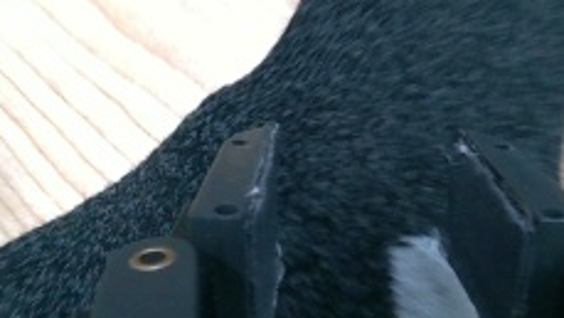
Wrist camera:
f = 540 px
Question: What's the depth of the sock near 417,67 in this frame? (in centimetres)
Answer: About 14.6cm.

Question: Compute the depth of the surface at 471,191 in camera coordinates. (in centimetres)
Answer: Somewhere near 9.1cm.

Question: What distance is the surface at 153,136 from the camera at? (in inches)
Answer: Somewhere near 6.1in.

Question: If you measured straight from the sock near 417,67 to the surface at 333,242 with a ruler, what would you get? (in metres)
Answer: They're about 0.067m apart.

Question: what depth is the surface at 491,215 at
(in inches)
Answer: I'd say 3.2in.

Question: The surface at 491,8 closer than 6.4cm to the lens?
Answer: nope

